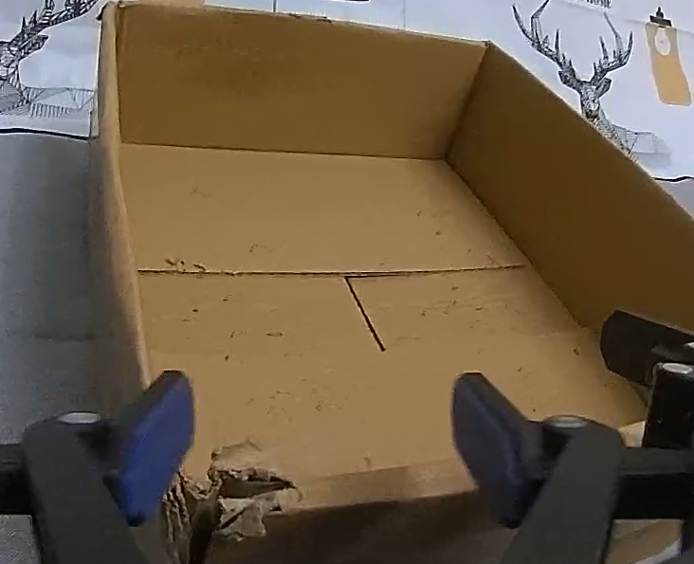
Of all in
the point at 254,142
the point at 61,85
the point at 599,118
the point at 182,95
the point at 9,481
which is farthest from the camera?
the point at 599,118

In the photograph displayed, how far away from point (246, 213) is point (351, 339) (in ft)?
0.38

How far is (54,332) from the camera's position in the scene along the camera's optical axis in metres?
0.35

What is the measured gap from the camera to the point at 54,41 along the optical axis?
56.8 centimetres

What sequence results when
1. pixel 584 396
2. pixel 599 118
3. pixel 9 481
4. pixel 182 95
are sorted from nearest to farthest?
pixel 9 481, pixel 584 396, pixel 182 95, pixel 599 118

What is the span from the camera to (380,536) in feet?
0.54

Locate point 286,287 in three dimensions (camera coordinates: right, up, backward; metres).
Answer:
(-0.034, -0.003, -0.394)

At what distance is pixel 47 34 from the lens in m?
0.57

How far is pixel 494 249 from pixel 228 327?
20.3 cm

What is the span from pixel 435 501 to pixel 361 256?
282 mm

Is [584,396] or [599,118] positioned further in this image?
[599,118]

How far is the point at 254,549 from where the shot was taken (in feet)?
0.54

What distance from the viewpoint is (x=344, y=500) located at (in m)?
0.16

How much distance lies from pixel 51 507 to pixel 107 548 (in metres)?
0.01

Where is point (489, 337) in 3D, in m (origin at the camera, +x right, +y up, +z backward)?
(0.082, -0.033, -0.400)

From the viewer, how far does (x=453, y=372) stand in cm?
37.4

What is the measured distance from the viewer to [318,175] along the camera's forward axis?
0.49 m

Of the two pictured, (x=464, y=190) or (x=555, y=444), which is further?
(x=464, y=190)

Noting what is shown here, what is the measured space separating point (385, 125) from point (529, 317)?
186mm

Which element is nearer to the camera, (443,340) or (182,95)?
(443,340)

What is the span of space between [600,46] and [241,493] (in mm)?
772

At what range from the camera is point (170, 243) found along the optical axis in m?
0.39

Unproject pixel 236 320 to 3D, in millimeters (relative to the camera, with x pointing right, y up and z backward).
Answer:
(-57, -21, -365)
